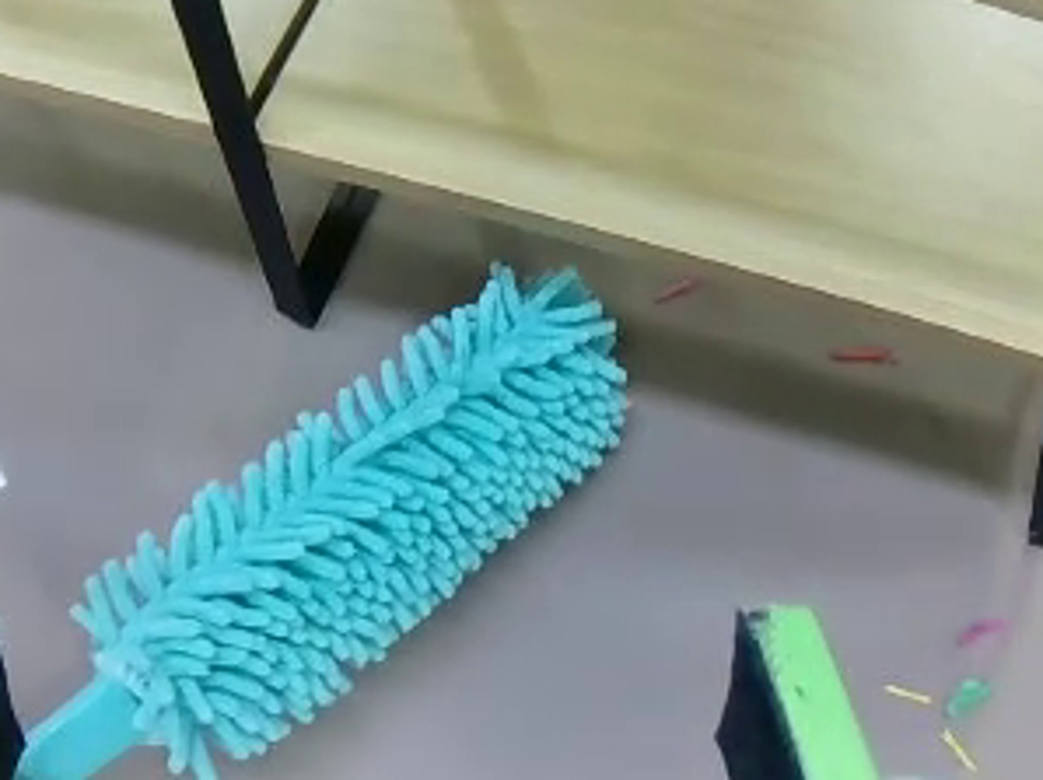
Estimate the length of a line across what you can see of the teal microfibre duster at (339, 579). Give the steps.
Real size ~ 9.6 cm
Edge pixels: (250, 465), (390, 644)
Size in the image = sqrt((390 - 250)**2 + (644 - 465)**2) = 227 px
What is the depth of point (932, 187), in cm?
47.3
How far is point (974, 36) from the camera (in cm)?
50.8
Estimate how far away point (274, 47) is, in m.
0.550
